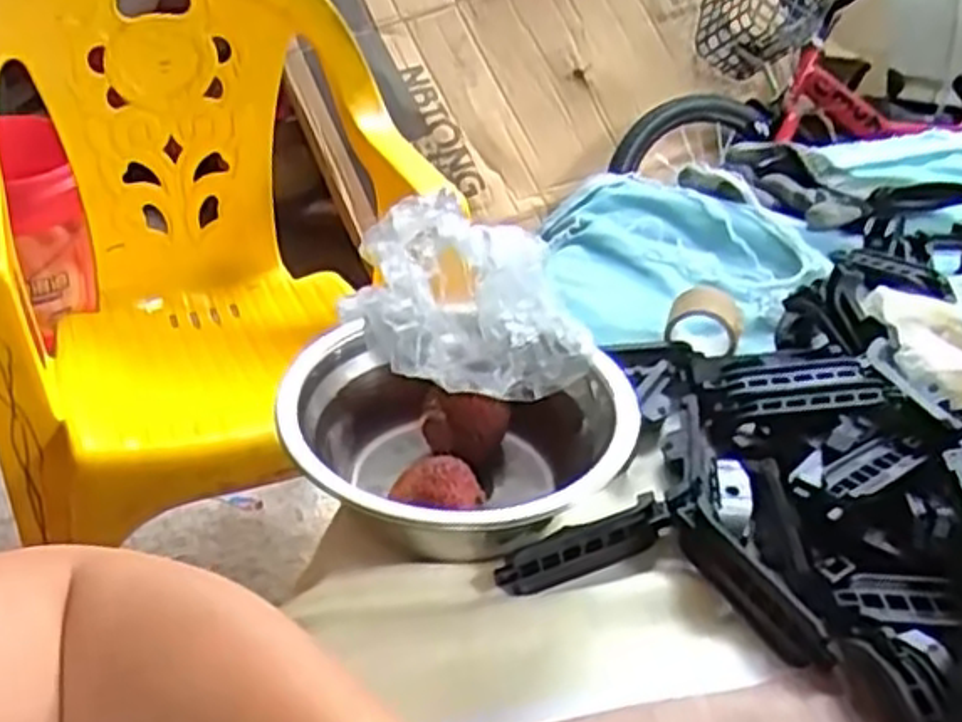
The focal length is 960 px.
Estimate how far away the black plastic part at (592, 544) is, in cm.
36.6
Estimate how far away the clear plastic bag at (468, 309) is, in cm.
40.2
